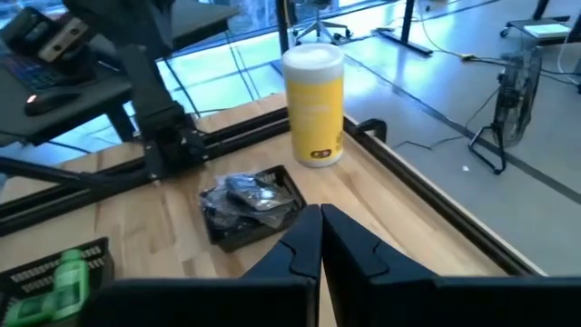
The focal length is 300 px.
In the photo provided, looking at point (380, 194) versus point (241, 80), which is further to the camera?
point (241, 80)

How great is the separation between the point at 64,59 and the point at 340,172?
452 mm

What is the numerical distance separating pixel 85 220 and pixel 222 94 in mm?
2246

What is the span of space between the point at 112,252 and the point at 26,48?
0.36 metres

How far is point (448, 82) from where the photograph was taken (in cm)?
246.5

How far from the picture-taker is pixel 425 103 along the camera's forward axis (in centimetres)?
226.3

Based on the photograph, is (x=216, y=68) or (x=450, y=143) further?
(x=216, y=68)

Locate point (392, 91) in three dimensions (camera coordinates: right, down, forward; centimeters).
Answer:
(80.0, -60.3, 244.8)

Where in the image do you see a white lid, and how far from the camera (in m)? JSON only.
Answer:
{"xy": [313, 60], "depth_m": 0.477}

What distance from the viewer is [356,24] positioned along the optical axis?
354.1 cm

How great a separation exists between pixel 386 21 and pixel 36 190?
3.78 meters

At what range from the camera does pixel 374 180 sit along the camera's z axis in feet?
1.84

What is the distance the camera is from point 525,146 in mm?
1815

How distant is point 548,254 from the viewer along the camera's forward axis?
4.245 feet

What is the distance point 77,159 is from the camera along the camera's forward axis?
0.68 m

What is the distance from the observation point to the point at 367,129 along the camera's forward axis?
642mm

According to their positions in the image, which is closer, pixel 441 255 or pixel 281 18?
pixel 441 255

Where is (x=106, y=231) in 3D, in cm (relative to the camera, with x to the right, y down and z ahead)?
(-34.0, 12.1, 52.2)
